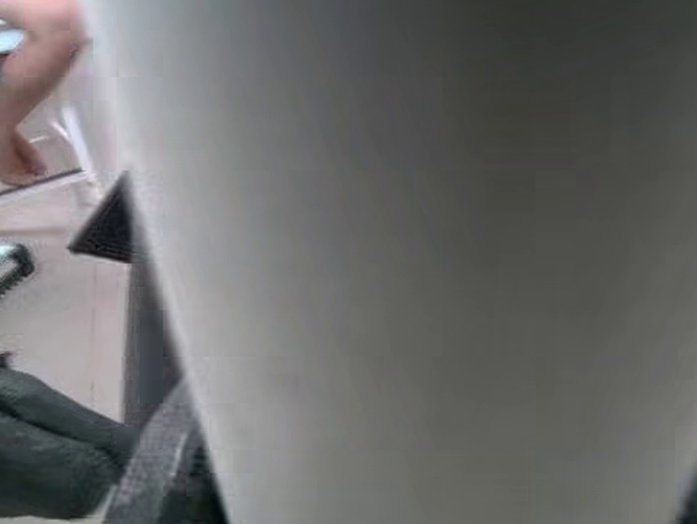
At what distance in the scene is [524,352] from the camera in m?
0.052

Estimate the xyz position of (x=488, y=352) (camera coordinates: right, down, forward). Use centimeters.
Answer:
(1.2, 0.8, 5.2)

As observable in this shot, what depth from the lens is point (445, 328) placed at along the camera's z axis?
0.051 m

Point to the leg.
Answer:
[34,10]

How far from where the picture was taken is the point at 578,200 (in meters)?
0.045

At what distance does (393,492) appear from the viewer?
0.062 m

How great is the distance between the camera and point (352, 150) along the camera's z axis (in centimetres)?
4.5

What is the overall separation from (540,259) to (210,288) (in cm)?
3.0

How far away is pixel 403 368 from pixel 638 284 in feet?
0.069

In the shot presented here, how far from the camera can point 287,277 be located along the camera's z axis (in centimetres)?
5.2

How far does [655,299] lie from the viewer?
0.050 m

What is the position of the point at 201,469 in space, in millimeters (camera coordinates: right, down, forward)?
(-16, 22, 65)

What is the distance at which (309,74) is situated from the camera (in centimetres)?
4.3
